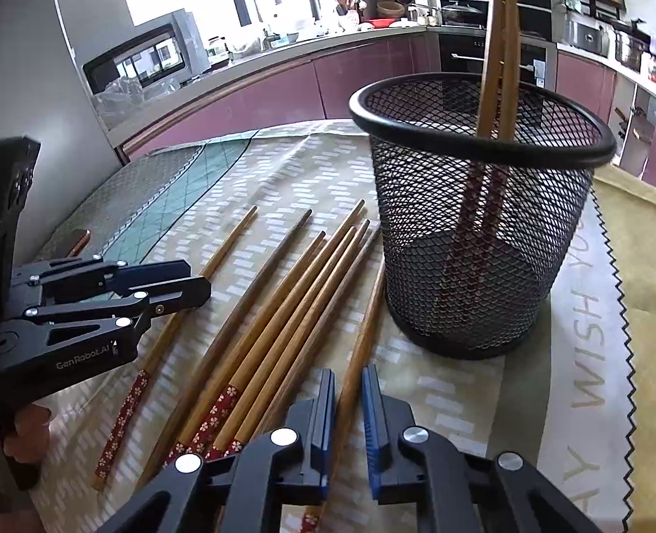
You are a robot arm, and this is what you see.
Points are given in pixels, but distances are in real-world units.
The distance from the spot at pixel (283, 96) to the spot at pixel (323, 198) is 81 cm.
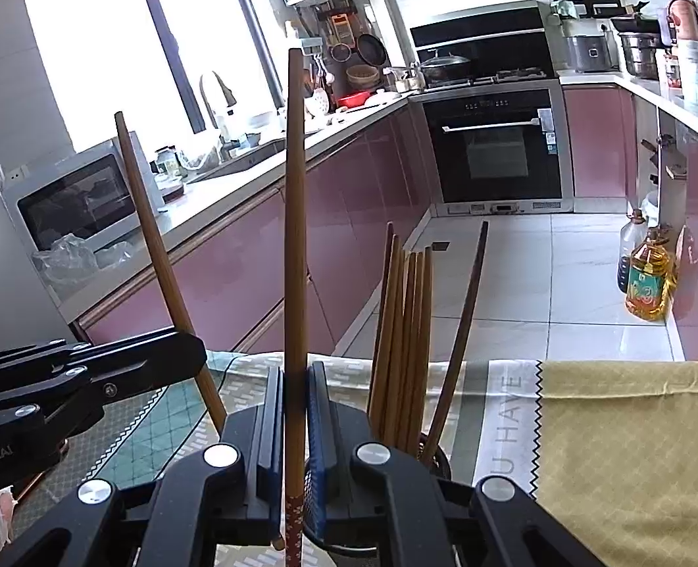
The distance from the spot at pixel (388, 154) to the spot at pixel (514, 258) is 79 cm.
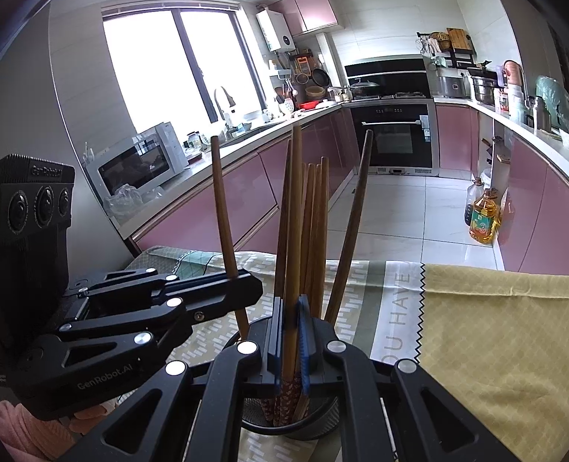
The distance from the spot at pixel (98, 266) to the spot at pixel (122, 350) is 57 cm.
